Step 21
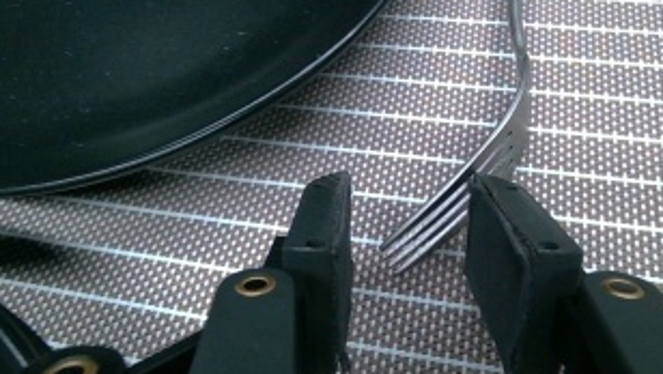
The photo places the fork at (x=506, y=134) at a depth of 12.2 centimeters.
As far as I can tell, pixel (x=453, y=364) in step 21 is 10.1 centimeters from the camera.
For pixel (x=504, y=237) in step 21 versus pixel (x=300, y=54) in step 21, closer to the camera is pixel (x=504, y=237) in step 21.
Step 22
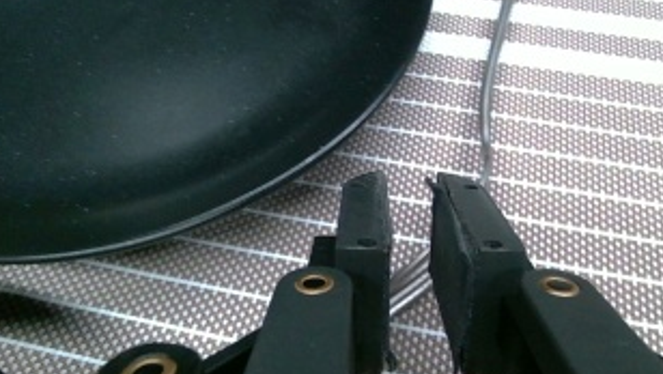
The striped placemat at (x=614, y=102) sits 15.3 centimeters from the camera.
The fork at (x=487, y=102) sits 15.7 centimeters from the camera.
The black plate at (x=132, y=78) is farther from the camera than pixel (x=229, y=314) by 3.8 centimeters.
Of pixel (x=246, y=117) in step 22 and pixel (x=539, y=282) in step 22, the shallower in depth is pixel (x=539, y=282) in step 22.
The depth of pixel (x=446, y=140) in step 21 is 12.6 centimeters.
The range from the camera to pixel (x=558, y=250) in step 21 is 6.6 centimeters.
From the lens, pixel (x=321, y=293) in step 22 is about 7.0 centimeters away.
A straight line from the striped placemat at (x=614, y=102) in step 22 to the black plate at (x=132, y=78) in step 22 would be 16.6 centimeters long.
